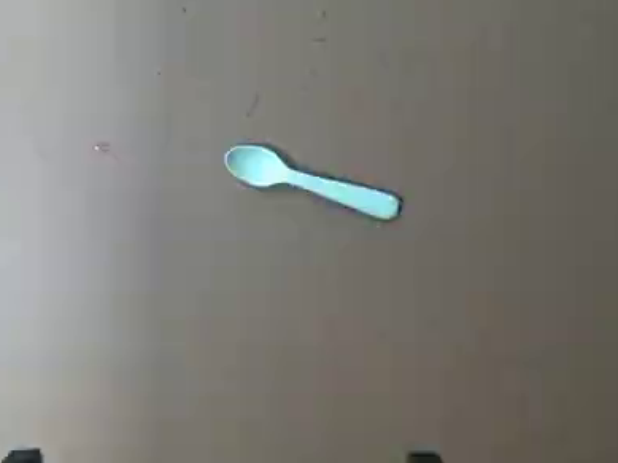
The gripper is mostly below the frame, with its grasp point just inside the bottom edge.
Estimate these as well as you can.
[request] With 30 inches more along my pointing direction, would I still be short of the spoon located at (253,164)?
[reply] No
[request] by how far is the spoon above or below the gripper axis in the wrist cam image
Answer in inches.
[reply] up by 3.1
